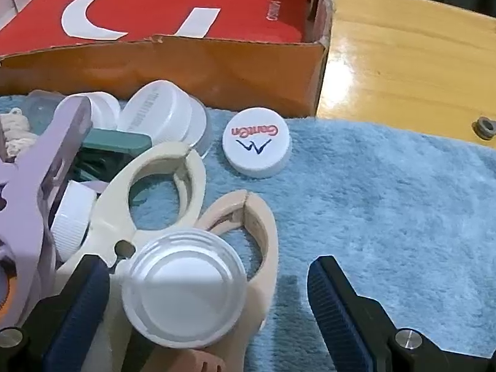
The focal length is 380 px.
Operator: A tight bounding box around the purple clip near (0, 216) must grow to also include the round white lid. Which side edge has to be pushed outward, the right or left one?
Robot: Right
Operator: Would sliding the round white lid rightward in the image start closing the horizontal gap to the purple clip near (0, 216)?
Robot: No
